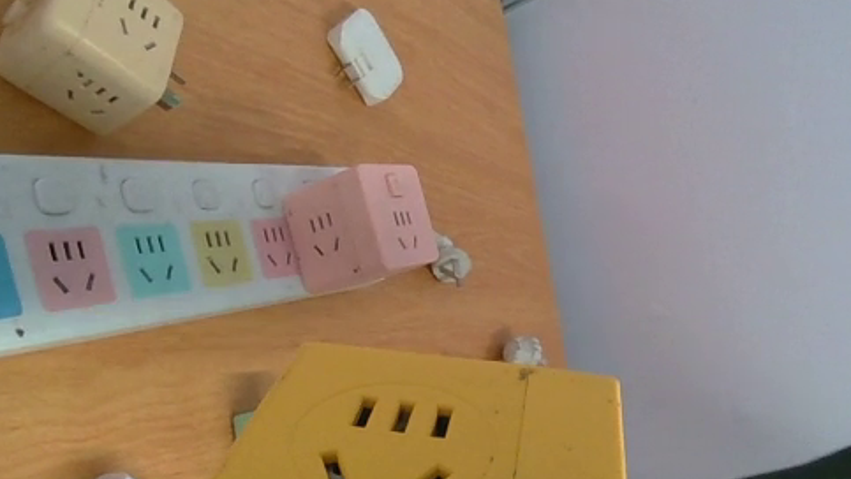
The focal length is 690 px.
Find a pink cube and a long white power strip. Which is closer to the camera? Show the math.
Pink cube: at (360, 228), depth ≈ 37.0 cm
Long white power strip: at (96, 263), depth ≈ 29.7 cm
Compare the depths: 29.7 < 37.0
Closer to the camera: long white power strip
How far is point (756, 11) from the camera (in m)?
0.70
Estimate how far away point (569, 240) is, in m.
0.81
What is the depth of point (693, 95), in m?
0.74
